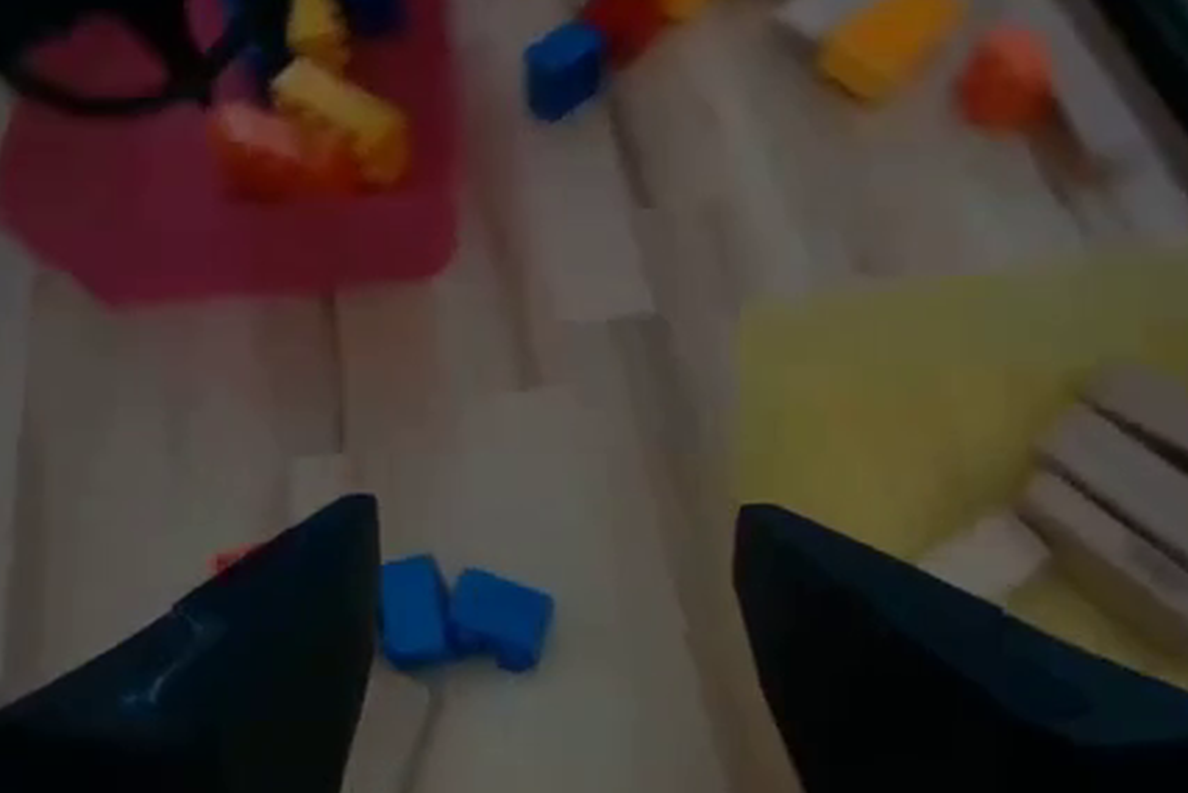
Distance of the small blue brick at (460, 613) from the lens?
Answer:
Estimated at 297 mm.
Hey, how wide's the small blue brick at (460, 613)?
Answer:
33 mm wide.
